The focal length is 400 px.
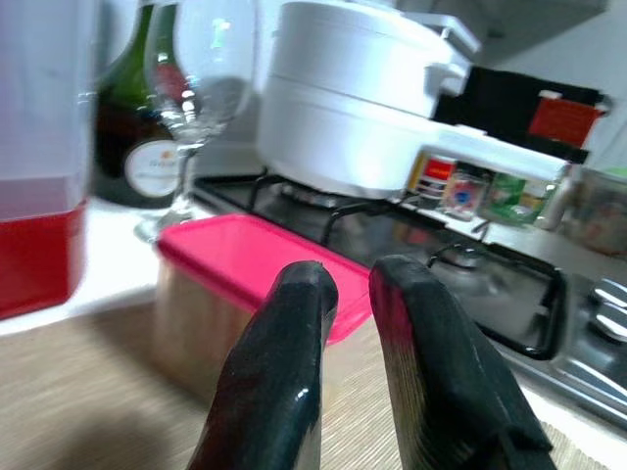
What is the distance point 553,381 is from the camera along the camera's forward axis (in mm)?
250

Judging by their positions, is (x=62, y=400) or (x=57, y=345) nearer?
(x=62, y=400)

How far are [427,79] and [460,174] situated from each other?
306 millimetres

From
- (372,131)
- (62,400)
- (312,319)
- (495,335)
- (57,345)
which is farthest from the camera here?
(372,131)

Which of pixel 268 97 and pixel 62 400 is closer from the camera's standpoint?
pixel 62 400

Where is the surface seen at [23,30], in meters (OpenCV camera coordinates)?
(-0.116, -0.082, 0.153)

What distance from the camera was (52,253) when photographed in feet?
0.65

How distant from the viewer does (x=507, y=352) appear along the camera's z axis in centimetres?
26.5

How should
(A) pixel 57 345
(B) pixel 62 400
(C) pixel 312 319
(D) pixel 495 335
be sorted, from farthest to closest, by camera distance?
(D) pixel 495 335, (A) pixel 57 345, (B) pixel 62 400, (C) pixel 312 319

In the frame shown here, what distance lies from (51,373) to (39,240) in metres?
0.06

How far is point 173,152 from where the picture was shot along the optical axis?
0.32 meters

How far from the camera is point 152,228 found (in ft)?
1.07

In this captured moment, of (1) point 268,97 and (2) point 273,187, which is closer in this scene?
(1) point 268,97

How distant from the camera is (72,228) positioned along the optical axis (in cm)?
21.0

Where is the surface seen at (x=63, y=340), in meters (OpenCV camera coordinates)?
(-0.123, 0.049, 0.189)

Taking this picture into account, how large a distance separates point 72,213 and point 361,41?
0.939ft

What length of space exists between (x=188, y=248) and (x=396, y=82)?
299mm

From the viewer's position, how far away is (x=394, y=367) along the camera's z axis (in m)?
0.08

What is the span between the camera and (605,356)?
28.2cm

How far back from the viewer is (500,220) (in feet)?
2.35

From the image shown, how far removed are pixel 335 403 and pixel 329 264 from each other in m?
0.07

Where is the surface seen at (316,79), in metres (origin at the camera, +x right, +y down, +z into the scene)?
(-0.001, -0.155, 0.382)

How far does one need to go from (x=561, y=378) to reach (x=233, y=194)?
34.9 centimetres
